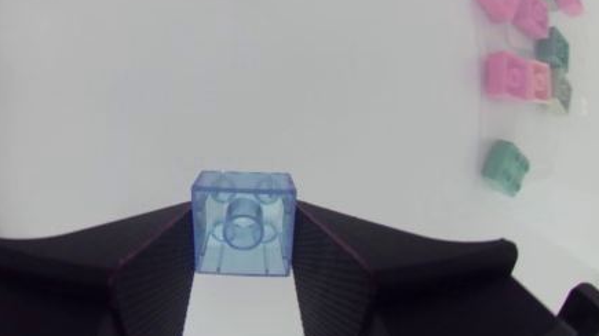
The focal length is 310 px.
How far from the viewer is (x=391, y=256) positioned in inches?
2.09

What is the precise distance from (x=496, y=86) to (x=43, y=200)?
318mm

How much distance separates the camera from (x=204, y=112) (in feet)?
0.535

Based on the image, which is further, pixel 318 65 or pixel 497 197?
pixel 497 197

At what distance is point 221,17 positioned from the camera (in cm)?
15.6

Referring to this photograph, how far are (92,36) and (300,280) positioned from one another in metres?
0.168

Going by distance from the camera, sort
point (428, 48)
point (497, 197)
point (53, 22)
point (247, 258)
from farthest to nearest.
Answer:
point (497, 197) > point (428, 48) > point (53, 22) > point (247, 258)

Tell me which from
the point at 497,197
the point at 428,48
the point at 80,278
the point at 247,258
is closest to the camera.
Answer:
the point at 80,278

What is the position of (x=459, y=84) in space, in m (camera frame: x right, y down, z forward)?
(0.116, -0.054, 0.198)

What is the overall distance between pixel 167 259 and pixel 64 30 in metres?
0.163

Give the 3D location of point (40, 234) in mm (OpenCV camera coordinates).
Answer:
(-166, 52, 152)

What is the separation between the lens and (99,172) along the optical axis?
155 mm

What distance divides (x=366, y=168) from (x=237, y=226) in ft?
0.368

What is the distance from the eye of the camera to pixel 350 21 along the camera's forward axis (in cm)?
17.3

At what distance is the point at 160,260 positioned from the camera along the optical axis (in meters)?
0.061

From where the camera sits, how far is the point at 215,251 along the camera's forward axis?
9.9cm

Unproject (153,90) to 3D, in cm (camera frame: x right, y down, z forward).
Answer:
(-8.0, -4.2, 15.4)

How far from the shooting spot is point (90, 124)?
5.87 inches

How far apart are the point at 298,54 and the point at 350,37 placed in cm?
3.5

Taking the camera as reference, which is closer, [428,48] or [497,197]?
[428,48]

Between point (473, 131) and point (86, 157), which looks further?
point (473, 131)

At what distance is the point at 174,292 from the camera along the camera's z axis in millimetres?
73

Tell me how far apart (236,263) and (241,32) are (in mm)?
123
